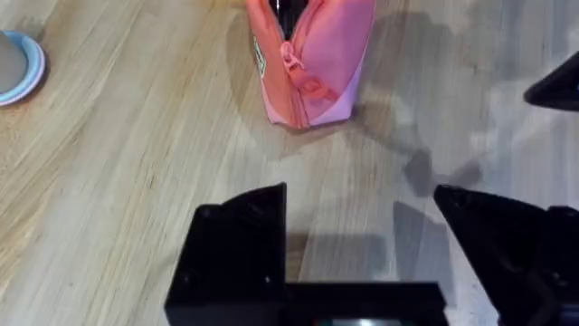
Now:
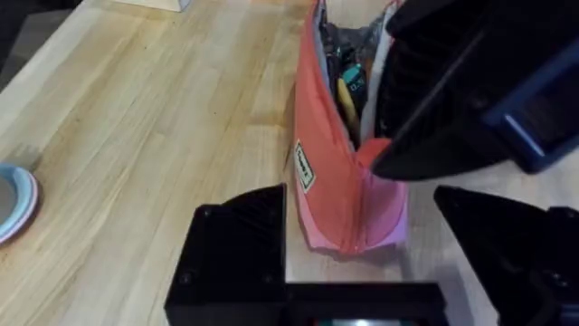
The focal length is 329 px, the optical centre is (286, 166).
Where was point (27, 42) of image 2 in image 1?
out of view
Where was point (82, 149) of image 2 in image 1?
[80, 23]
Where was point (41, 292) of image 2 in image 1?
[56, 138]
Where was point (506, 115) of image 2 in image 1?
moved
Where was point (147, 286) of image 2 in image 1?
[139, 140]
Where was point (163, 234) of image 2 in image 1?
[151, 101]
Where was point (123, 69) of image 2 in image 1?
out of view
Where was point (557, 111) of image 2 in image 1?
moved
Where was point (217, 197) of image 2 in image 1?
[198, 74]
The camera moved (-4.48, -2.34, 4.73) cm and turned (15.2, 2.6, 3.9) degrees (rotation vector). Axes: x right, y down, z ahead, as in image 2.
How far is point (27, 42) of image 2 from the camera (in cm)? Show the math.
Same point in image 1: out of view, so can't triangulate
Depth by eye ≈ 154.7 cm
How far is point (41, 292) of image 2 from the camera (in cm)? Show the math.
Same point in image 1: (56, 138)
Lens distortion: small
With the camera's turn undone = (56, 138) rotated by (-15.2, -2.6, -3.9) degrees = (30, 244)
Parallax in y = 244 − 292 = -48 px
Pixels from centre = 244 − 166 = 78 px
Depth = (focal length × move down − pixels from centre × move ahead) ÷ parallax = (329 × (-2.34) − 78 × 4.73) ÷ (-48) = (-769.86 − 368.94) ÷ (-48) = -1138.8 ÷ (-48) = 23.7 cm
